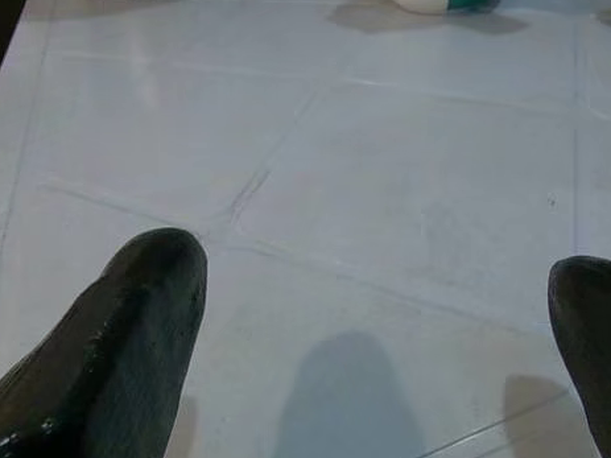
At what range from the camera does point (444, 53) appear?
26.1cm

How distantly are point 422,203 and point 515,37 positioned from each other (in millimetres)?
143

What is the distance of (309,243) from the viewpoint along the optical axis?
0.552ft

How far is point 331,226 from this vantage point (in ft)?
0.566

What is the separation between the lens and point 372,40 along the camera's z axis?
0.288m

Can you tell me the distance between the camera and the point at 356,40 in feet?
0.955

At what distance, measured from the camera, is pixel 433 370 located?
0.126m

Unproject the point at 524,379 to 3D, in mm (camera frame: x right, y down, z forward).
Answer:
(51, 35, 120)

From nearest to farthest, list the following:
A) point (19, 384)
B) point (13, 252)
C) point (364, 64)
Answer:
point (19, 384)
point (13, 252)
point (364, 64)

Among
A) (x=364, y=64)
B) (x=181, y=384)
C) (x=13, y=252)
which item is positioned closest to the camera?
(x=181, y=384)

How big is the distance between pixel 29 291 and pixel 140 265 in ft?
0.354

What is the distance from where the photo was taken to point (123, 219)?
0.194 metres

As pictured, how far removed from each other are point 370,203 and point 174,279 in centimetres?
10.2

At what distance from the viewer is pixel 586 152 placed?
0.595ft

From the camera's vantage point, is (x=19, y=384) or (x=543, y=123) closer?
(x=19, y=384)

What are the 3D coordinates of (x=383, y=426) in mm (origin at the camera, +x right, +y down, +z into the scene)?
(17, 44, 118)

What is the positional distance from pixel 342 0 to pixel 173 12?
0.123 metres

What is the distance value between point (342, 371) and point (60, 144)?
7.18 inches

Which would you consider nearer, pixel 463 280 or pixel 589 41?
pixel 463 280

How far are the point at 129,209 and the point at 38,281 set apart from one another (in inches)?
1.56

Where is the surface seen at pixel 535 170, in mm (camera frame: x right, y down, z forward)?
(78, -20, 178)

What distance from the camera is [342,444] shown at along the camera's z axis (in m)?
0.116

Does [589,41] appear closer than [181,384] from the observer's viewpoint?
No
